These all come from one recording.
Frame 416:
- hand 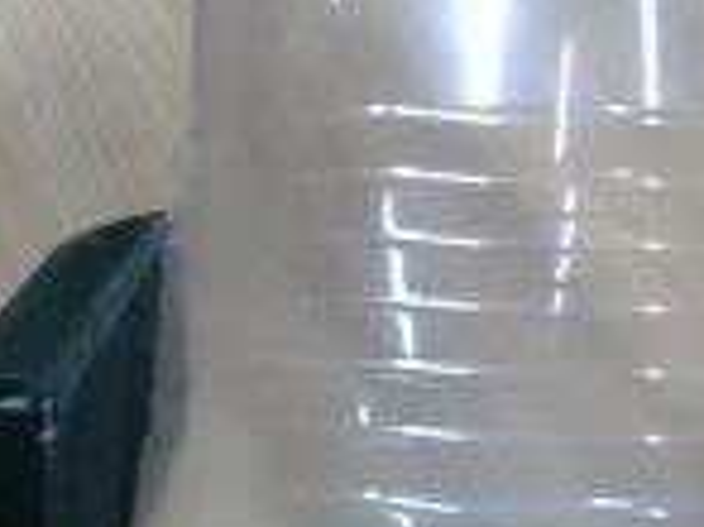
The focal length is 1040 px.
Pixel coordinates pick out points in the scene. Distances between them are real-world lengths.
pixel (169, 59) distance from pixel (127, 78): 18 mm
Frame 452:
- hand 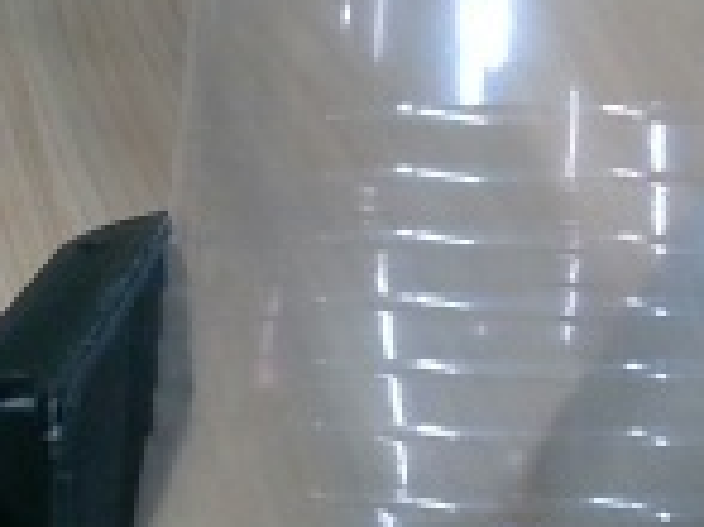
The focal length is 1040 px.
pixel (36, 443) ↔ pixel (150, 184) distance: 191 mm
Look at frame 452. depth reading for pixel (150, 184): 254 mm
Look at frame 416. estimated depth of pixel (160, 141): 318 mm
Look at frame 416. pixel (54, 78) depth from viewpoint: 336 mm
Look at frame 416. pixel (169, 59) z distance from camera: 348 mm
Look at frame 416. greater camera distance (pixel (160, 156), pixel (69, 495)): Pixel (160, 156)
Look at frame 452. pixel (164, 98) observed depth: 269 mm
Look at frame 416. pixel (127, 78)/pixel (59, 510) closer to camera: Pixel (59, 510)
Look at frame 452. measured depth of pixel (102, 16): 282 mm
